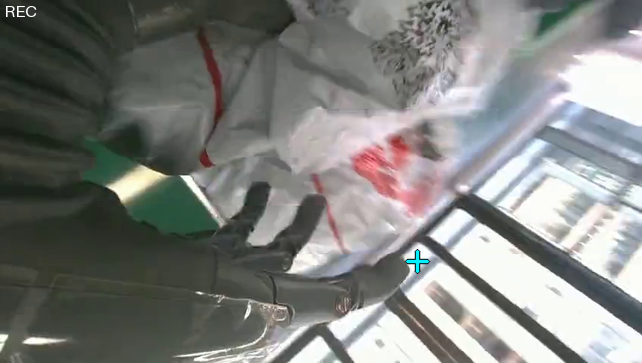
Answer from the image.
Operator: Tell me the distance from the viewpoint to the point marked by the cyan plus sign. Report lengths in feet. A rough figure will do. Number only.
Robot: 9
